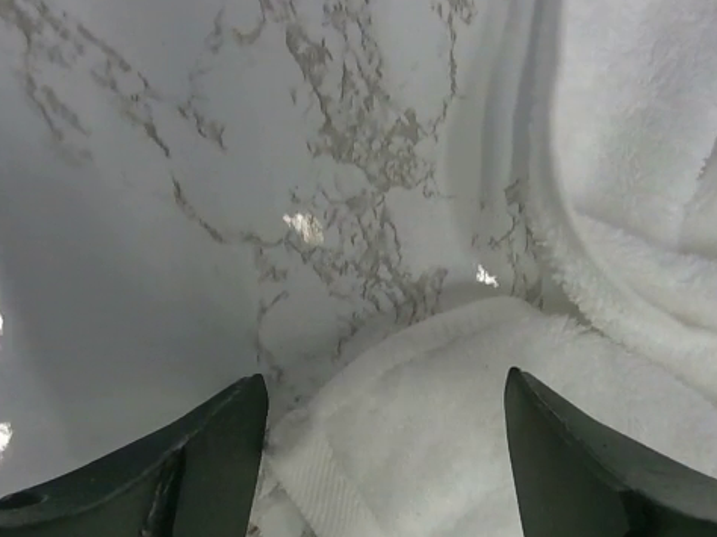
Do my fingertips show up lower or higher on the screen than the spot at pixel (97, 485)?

higher

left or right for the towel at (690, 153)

right

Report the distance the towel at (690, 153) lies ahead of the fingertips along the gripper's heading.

2.6 in

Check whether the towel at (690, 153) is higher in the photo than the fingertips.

yes

